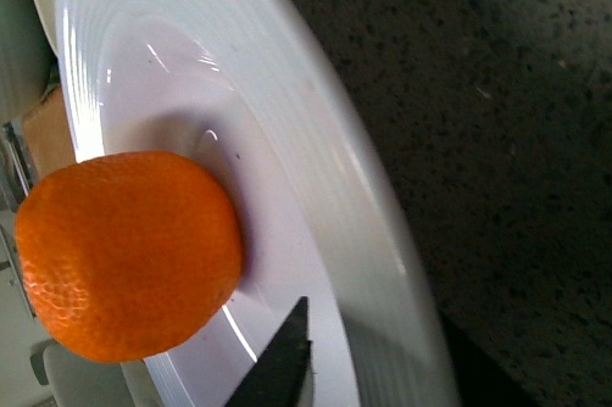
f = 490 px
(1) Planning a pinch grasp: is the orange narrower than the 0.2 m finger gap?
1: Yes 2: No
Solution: 1
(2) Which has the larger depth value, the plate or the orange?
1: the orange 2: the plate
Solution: 1
